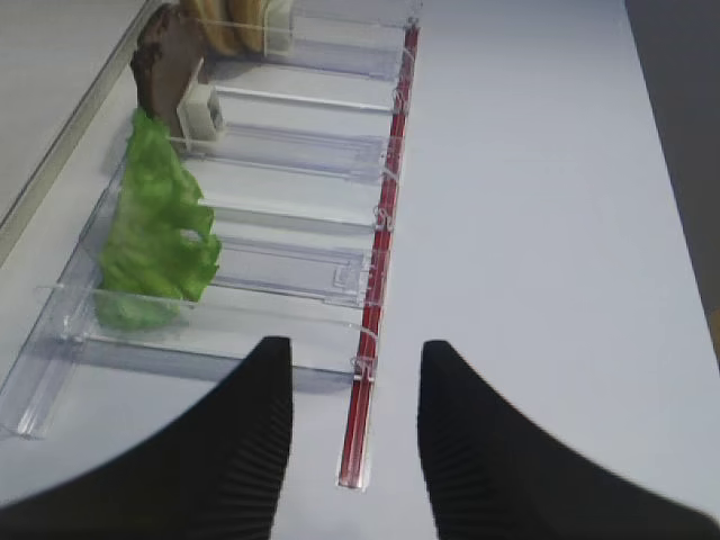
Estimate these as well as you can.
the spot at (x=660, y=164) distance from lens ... 16.4 in
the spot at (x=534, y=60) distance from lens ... 19.0 in
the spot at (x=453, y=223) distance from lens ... 14.7 in
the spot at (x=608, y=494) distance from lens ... 2.5 in
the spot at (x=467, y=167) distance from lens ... 15.9 in
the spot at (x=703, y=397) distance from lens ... 12.2 in
